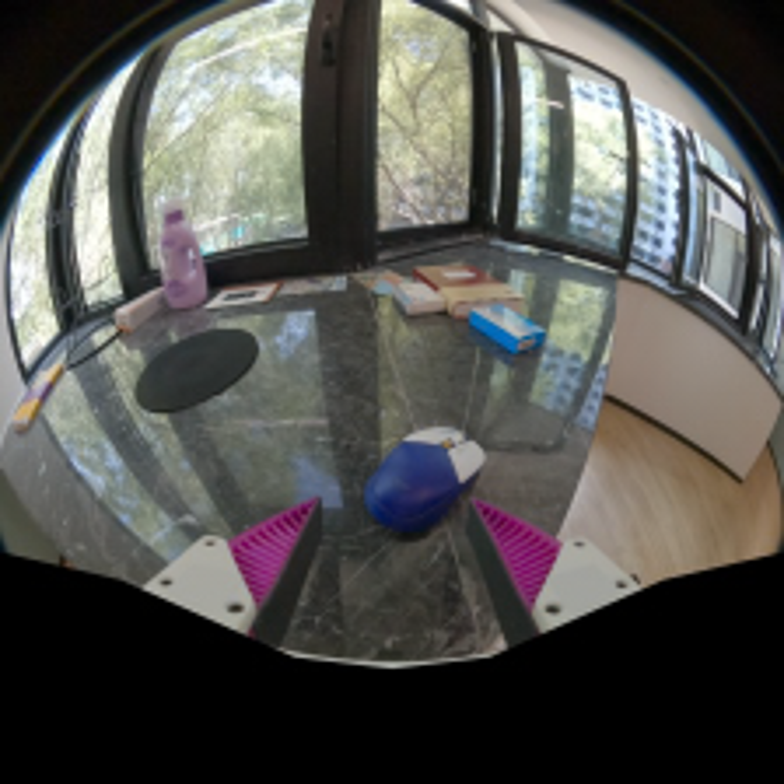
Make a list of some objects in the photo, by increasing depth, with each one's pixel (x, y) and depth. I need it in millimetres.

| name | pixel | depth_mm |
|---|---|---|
| blue and white mouse | [425, 470] | 211 |
| black round mouse pad | [190, 372] | 371 |
| blue box | [498, 323] | 431 |
| brown book | [460, 302] | 486 |
| purple bottle | [180, 250] | 496 |
| brown book | [449, 274] | 592 |

